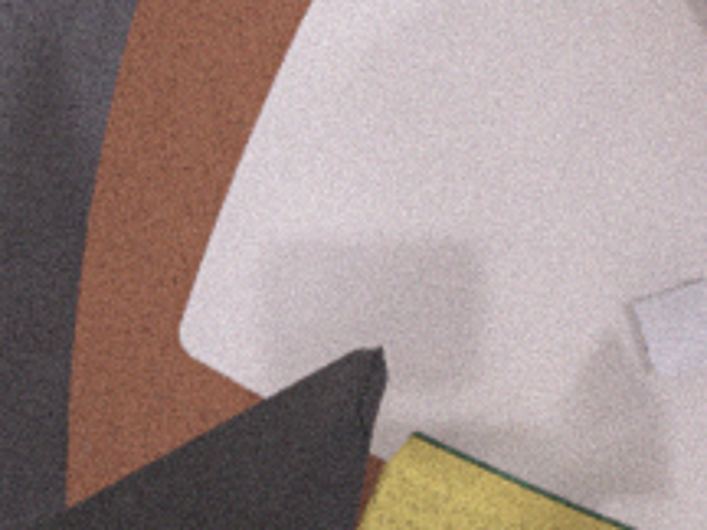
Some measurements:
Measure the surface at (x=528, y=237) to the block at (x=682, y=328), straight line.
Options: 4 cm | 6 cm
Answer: 6 cm
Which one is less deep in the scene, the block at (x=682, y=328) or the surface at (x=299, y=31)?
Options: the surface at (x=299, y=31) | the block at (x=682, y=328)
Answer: the block at (x=682, y=328)
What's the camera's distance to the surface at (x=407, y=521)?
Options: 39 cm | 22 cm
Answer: 22 cm
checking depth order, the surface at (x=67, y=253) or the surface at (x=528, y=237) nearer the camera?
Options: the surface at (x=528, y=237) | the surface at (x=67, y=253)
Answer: the surface at (x=528, y=237)
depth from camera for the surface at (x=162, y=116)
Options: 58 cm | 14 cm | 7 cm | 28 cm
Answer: 28 cm
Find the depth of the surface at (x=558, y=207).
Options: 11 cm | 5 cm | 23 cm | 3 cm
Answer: 23 cm
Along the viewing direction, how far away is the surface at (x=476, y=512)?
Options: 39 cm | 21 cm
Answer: 21 cm
